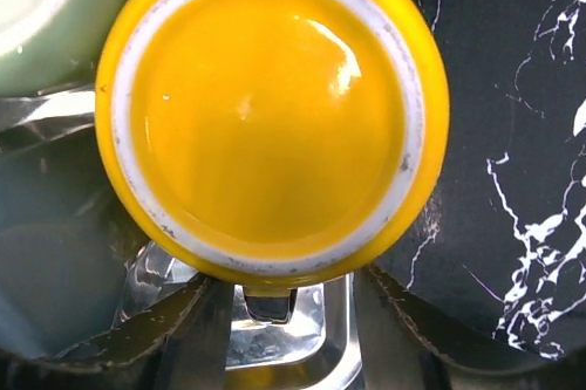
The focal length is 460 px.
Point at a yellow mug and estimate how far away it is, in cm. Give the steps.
Position in the image: (271, 97)
Edges: (122, 9), (421, 208)
Span in the image = √((421 − 122)² + (208 − 9)²) = 359 px
Actual span ≈ 7.8 cm
Distance = focal length × actual span / span in the image = 460 × 7.8 / 359 = 10.0 cm
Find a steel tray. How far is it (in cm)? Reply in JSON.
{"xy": [284, 373], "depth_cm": 22.2}
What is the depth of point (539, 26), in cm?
19.2
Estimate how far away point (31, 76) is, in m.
0.100
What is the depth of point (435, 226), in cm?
21.3
